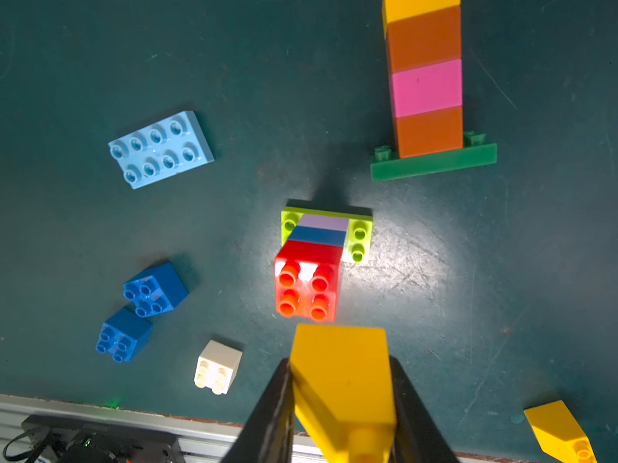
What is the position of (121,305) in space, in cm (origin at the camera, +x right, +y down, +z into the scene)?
(-17.7, 6.5, 26.5)

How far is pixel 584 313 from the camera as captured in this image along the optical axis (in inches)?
6.81

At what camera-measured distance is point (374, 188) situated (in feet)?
0.571

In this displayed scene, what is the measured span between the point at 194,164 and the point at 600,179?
0.851 feet

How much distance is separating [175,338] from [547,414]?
1.108ft

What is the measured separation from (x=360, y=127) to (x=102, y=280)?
264 millimetres

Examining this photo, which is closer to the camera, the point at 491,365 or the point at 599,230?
the point at 599,230

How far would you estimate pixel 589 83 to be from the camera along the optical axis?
12.8 centimetres

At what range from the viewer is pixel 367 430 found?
0.070 meters

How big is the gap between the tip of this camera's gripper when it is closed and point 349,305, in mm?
119

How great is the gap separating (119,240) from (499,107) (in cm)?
29.7

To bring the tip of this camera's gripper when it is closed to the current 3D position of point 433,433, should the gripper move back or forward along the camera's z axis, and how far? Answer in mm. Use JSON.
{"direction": "back", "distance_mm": 33}

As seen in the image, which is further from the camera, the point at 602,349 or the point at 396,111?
the point at 602,349

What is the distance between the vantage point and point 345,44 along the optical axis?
5.85 inches

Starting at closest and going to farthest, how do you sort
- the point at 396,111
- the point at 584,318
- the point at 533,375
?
the point at 396,111 → the point at 584,318 → the point at 533,375

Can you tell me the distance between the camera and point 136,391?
0.311 metres

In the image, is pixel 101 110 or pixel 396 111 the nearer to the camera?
pixel 396 111

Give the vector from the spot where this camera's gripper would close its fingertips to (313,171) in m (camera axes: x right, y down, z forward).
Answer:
(-0.005, -0.088, 0.083)

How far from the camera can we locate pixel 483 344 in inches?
7.84

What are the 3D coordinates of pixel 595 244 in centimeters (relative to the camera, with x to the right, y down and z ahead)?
(18.9, 0.8, 15.5)

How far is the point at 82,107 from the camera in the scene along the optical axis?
200 millimetres

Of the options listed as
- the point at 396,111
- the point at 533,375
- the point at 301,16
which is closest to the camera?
the point at 396,111

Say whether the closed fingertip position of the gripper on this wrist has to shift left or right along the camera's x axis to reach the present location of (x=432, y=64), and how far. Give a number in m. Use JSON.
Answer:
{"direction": "right", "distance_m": 0.049}

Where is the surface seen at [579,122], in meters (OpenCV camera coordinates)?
(0.156, -0.059, 0.135)

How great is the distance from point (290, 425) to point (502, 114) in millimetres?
182

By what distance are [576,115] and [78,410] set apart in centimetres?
54.0

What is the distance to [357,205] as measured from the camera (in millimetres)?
181
